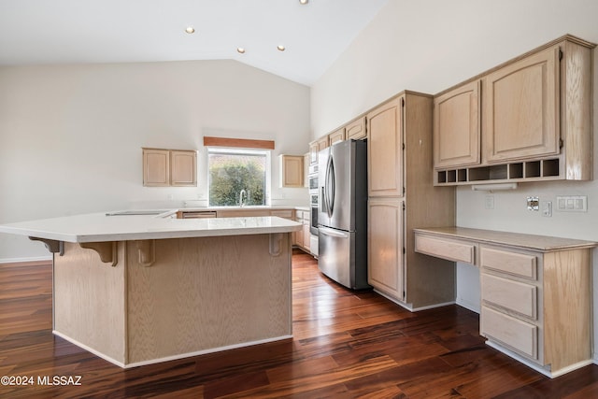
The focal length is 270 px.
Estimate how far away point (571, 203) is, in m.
1.84
